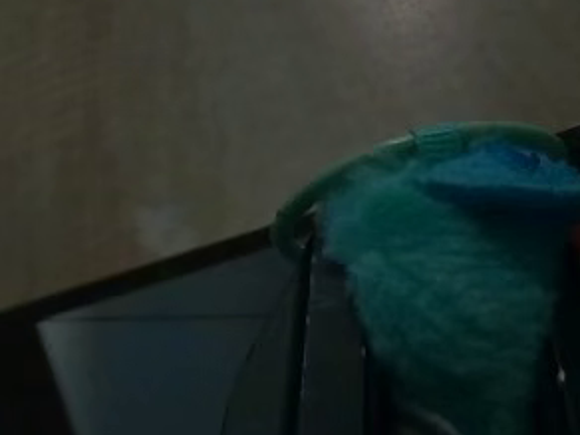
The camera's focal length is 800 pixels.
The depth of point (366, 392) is 2.9 inches.
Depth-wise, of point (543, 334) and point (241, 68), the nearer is point (543, 334).
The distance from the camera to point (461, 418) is 3.0 inches.
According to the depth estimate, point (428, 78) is 9.9 inches from the camera.
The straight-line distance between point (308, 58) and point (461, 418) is 8.4 inches.
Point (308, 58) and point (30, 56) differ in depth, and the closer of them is point (308, 58).
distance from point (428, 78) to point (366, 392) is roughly 7.5 inches
